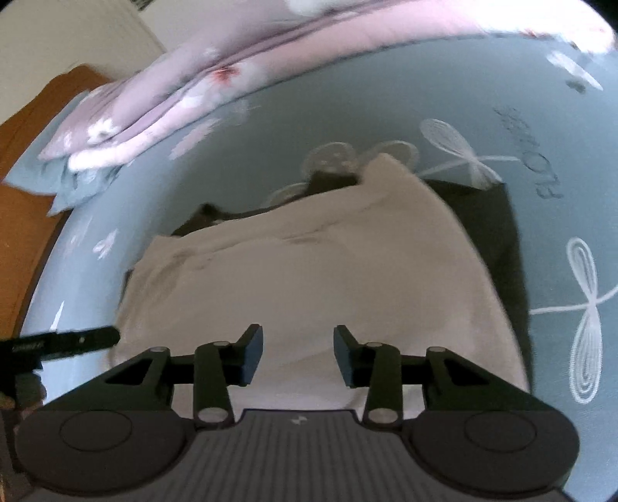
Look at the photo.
Of the spot at pixel (350, 296) and the pink floral quilt located at (185, 89), the one nearer the lens is the spot at pixel (350, 296).
The photo places the spot at pixel (177, 166) at a depth of 21.4in.
The camera sees the spot at pixel (235, 58) at a depth of 19.7in.
As far as I can tell, the spot at pixel (131, 295) is 13.2in from the camera.
